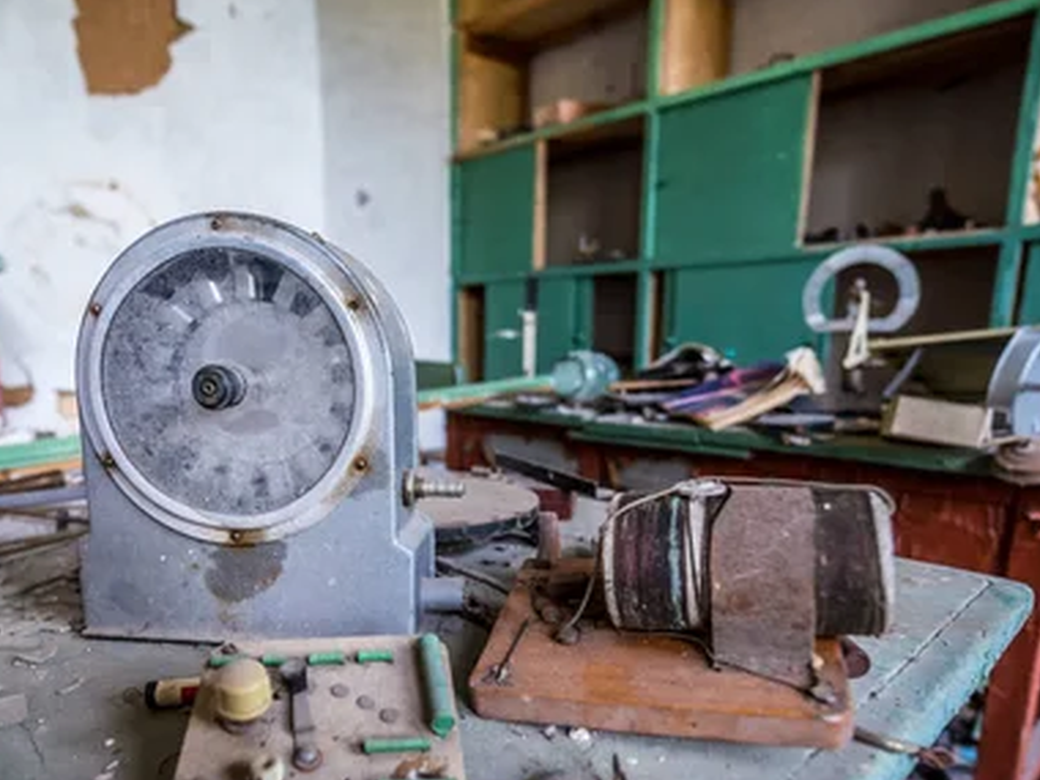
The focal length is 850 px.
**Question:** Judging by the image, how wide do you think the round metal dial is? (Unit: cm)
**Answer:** 17.2cm or so.

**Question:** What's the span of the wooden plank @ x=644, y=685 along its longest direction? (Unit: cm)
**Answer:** I'd say 20.7cm.

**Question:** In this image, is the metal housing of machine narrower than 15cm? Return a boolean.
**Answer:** False

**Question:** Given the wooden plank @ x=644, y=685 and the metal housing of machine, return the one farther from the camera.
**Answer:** I think the metal housing of machine.

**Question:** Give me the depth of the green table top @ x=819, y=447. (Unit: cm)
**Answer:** Somewhere near 108.4cm.

